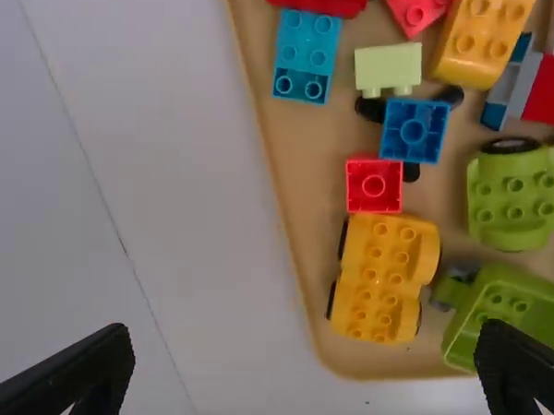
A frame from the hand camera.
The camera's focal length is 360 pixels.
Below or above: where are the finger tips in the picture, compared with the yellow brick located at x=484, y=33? below
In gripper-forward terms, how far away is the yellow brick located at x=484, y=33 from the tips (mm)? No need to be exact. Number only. 123
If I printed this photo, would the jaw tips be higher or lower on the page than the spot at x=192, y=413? higher
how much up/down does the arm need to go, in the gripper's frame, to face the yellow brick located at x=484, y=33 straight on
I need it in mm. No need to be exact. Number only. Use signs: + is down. -74
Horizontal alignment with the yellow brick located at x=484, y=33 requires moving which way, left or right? right
